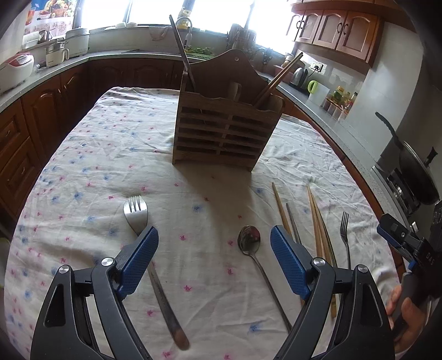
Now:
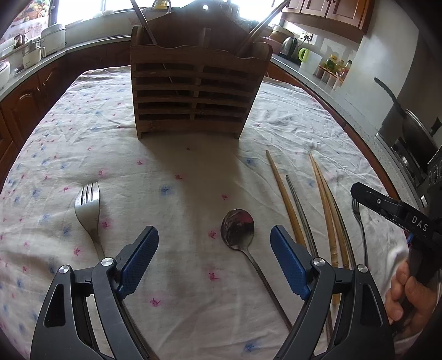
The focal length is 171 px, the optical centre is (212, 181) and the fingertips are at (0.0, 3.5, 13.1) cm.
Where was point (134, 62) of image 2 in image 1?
[181, 105]
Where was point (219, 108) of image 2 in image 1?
[239, 148]
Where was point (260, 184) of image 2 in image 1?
[266, 209]
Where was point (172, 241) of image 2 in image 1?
[202, 245]
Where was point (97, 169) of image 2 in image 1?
[139, 185]
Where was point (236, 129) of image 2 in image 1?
[250, 164]
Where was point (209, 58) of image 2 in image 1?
[237, 109]
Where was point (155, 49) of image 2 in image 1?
[198, 97]
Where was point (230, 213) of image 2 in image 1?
[244, 228]
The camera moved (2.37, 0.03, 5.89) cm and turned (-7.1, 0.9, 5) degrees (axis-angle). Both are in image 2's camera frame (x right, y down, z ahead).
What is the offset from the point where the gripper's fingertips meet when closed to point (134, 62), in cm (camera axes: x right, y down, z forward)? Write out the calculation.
Match in image 1: (181, 105)
Lens distortion: too large to triangulate
Estimated depth ≈ 12.2 cm
Right of the camera ≈ -7.5 cm
Down from the camera ≈ -11.5 cm
Offset = (right, down, depth) - fingertips = (-7.5, -11.5, 12.2) - (0.0, 3.5, 13.1) = (-7.5, -15.0, -0.9) cm
Between the fingers? no
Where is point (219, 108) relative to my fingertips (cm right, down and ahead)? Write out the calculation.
Match in image 1: (239, 148)
Lens distortion: too large to triangulate
Estimated depth ≈ 19.3 cm
Right of the camera ≈ 0.8 cm
Down from the camera ≈ -8.8 cm
Offset = (right, down, depth) - fingertips = (0.8, -8.8, 19.3) - (0.0, 3.5, 13.1) = (0.8, -12.3, 6.2) cm
Between the fingers? no
